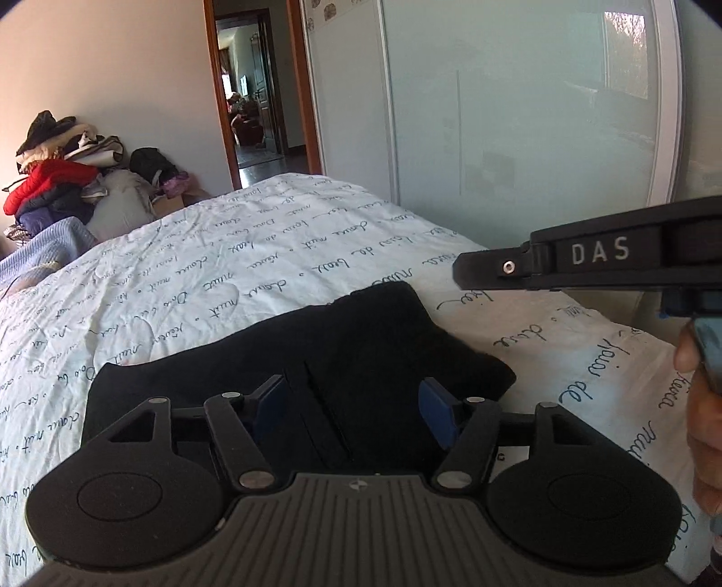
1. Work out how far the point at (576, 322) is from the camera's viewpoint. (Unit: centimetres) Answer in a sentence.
Seen from the camera, the point at (576, 322) lies at a depth of 24.3 cm.
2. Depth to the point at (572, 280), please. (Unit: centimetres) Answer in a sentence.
Measured from the camera, the point at (572, 280) is 8.3 cm away.
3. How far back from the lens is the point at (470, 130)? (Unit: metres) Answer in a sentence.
Relative to the camera, the point at (470, 130) sits at a depth of 0.622 m.
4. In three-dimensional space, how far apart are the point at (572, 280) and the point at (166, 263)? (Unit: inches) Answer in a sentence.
The vector from the point at (572, 280) to the point at (166, 263) has a length of 20.0 in.
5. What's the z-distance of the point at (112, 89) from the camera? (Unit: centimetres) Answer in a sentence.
The estimated depth of the point at (112, 89) from the camera is 157.2 cm.
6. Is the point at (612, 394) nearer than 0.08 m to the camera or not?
No
